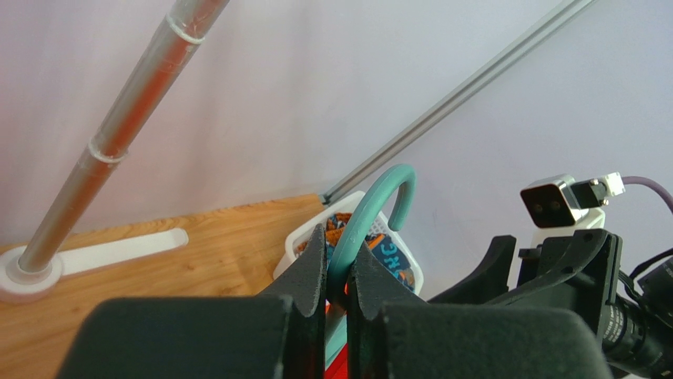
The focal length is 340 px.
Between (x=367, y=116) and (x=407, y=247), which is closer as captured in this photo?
(x=367, y=116)

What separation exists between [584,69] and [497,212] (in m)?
0.308

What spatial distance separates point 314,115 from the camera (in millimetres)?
509

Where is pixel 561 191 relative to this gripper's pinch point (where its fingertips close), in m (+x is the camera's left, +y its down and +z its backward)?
(-0.184, -0.020, -0.131)

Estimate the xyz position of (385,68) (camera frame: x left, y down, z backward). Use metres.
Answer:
(-0.064, -0.180, -0.494)

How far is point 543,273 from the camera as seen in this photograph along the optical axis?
0.256 meters

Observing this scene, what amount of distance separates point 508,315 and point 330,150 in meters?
0.644

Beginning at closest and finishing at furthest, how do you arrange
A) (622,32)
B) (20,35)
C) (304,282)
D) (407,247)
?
(304,282), (20,35), (622,32), (407,247)

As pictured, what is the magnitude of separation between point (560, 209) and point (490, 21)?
0.381 meters

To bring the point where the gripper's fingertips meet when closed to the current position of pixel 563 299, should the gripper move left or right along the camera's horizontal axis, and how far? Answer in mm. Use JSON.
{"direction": "right", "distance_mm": 149}

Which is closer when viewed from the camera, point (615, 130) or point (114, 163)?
point (114, 163)

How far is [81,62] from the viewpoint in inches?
9.73

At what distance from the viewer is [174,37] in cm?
18.7

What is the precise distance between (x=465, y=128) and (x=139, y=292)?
26.28 inches

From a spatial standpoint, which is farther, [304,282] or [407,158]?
[407,158]

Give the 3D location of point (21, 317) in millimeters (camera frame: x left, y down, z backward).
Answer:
(341, 133, -361)

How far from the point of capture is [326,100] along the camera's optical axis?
0.486 metres

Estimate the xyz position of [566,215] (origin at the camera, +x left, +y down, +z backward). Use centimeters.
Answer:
(-18.7, 1.8, -28.1)

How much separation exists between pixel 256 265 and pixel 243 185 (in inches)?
5.83

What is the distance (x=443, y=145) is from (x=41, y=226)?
2.276 ft

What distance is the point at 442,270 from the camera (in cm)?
78.2

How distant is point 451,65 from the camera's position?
0.608 m

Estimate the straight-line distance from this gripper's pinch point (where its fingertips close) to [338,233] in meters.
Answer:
0.527

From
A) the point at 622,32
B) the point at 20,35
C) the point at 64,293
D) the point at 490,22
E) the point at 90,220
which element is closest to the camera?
the point at 20,35

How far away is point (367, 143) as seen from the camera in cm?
74.7

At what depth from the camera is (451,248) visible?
0.767 m

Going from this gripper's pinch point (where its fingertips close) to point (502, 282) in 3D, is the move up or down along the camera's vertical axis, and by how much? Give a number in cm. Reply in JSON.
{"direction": "down", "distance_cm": 5.8}
